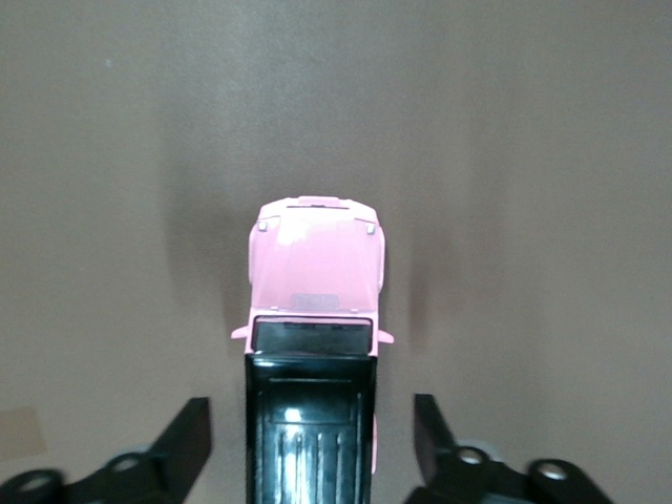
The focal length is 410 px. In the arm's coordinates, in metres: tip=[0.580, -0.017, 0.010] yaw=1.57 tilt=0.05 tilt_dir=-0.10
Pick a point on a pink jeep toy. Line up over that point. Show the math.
Pink jeep toy: pixel (314, 315)
Spot straight below the gripper: (313, 410)
Offset right in the picture: about 0.003 m
Offset up in the picture: about 0.045 m
Picture right, in the arm's axes = (cos(yaw), sin(yaw)) = (cos(1.57), sin(1.57)) = (0.001, 1.000)
Picture up, in the arm's axes = (-sin(yaw), cos(yaw)) = (-1.000, 0.001)
Move = offset right * picture right + offset up * picture up = 0.003 * (0.001, 1.000) + 0.045 * (-1.000, 0.001) = (-0.045, 0.003) m
Goal = tip + move = (0.580, -0.017) + (-0.045, 0.003) = (0.535, -0.014) m
Distance to move = sqrt((-0.045)^2 + 0.003^2) = 0.045 m
Already lined up (within 0.02 m)? 0.045 >= 0.02, so no
